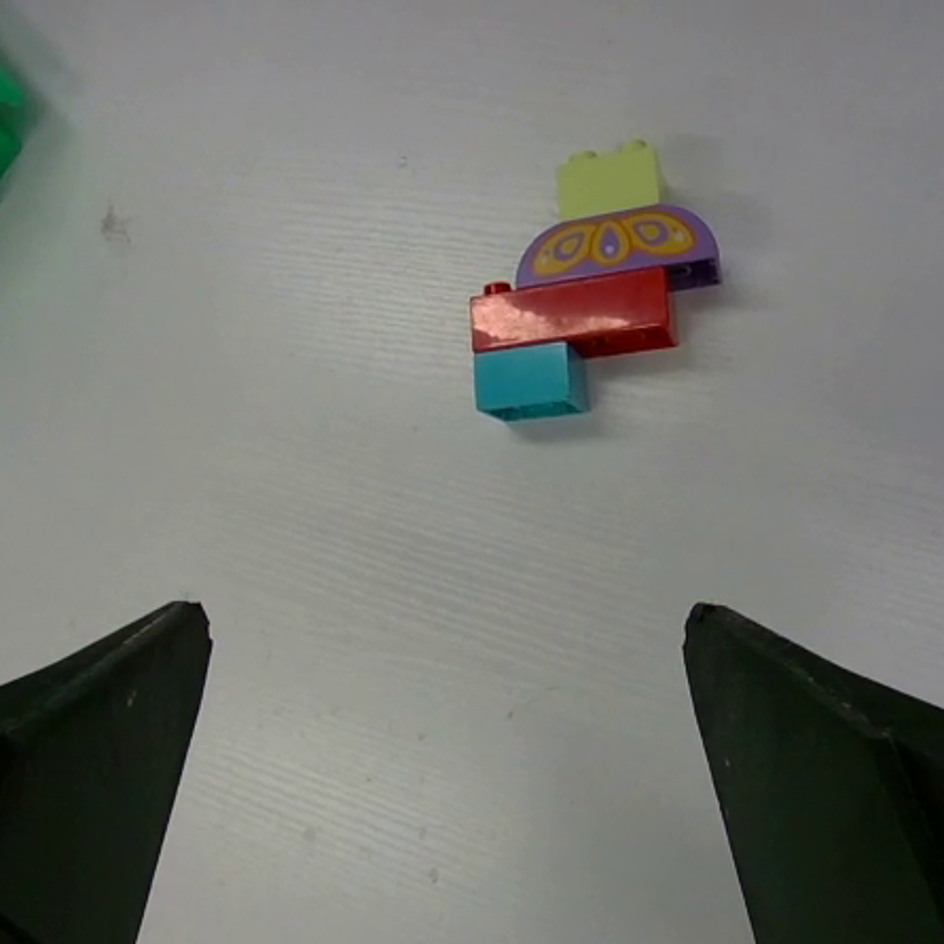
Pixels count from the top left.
> If the gripper's shell got scuffed by the red lego at pixel (x=610, y=316), which side, left or right in the camera's view, would the scuff least likely be on?
[A] left
[B] right
A
> If this image were split down the middle into two tiles, which tile would lack the purple lego at pixel (x=667, y=238), left or right?
[A] right
[B] left
B
> Suppose the picture were reflected as in a mirror. Where would the gripper sit relative to the purple lego at pixel (x=667, y=238), left or right?
[A] right
[B] left
A
